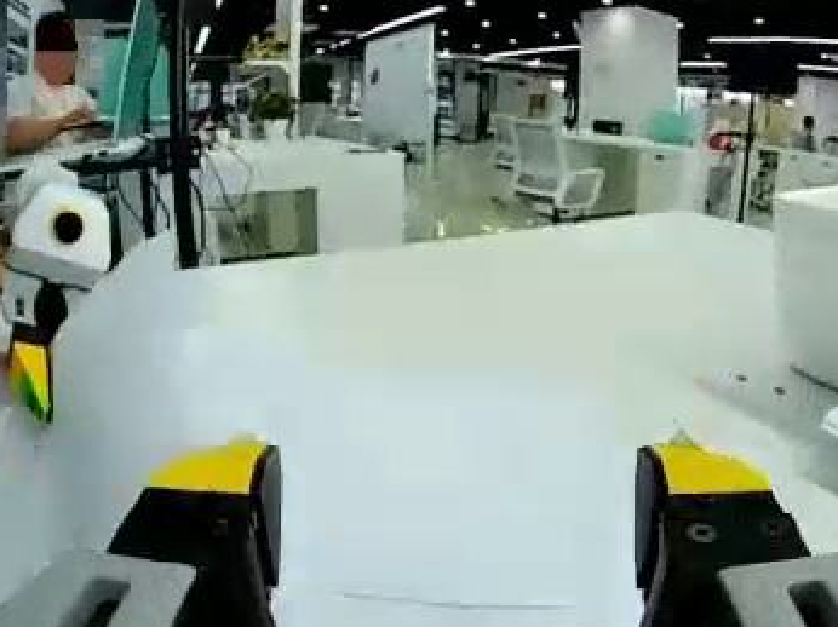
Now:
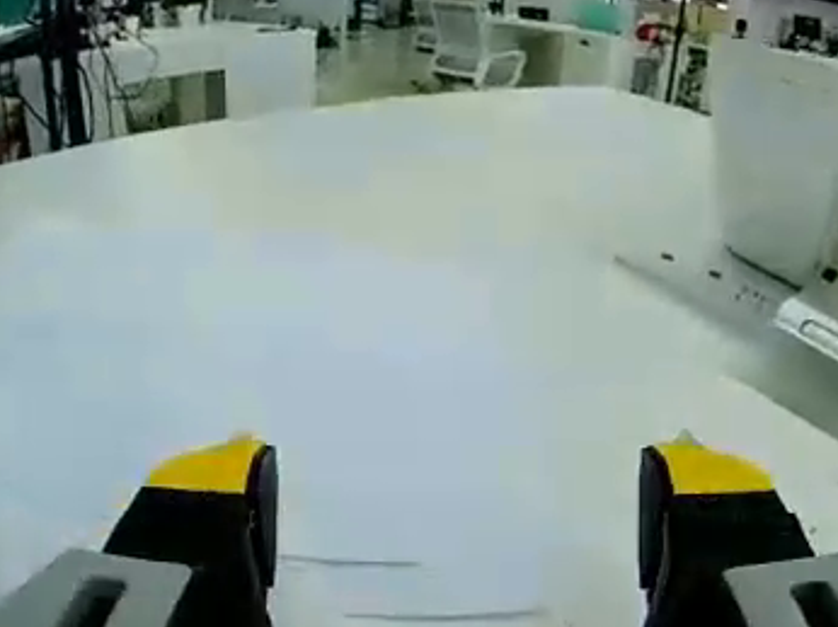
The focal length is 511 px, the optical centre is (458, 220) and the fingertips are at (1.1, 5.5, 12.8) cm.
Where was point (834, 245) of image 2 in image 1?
out of view
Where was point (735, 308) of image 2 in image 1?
[796, 419]
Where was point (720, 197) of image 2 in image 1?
[783, 324]
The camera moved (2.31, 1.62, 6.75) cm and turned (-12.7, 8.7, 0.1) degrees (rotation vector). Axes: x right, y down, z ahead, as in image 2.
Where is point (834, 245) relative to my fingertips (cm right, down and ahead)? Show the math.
In image 1: out of view, so can't triangulate
Depth by eye ≈ 25.8 cm
Right of the camera ≈ 23.7 cm
Down from the camera ≈ 1.6 cm
From the fingertips = (right, down, depth) − fingertips = (23.7, 1.6, 25.8) − (1.1, 5.5, 12.8) = (22.6, -3.9, 13.0) cm
Would the fingertips close on that exact spot? no
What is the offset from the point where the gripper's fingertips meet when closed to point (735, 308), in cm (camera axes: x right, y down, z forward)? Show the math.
In image 1: (796, 419)
Lens distortion: too large to triangulate
Depth by eye ≈ 25.7 cm
Right of the camera ≈ 15.8 cm
Down from the camera ≈ 5.0 cm
From the fingertips = (right, down, depth) − fingertips = (15.8, 5.0, 25.7) − (1.1, 5.5, 12.8) = (14.7, -0.5, 12.9) cm
Would the fingertips close on that exact spot? no
